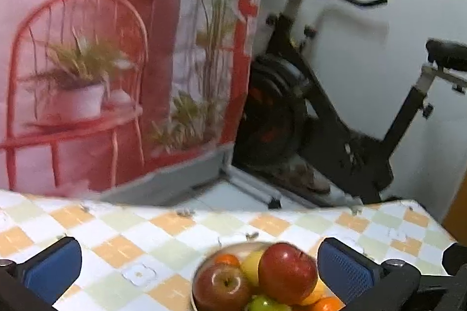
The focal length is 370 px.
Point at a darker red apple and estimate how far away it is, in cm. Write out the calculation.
Pixel: (285, 271)
Opposite edges: (271, 297), (301, 250)
Size in pixels = √((301 - 271)² + (297 - 250)²) = 56 px
Real size ≈ 5.9 cm
Depth = focal length × real size / size in pixels = 370 × 5.9 / 56 = 39.0 cm
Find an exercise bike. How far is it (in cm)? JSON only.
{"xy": [277, 129], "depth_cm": 147.9}
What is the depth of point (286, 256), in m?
0.367
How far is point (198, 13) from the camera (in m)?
1.096
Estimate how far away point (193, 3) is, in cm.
106.6
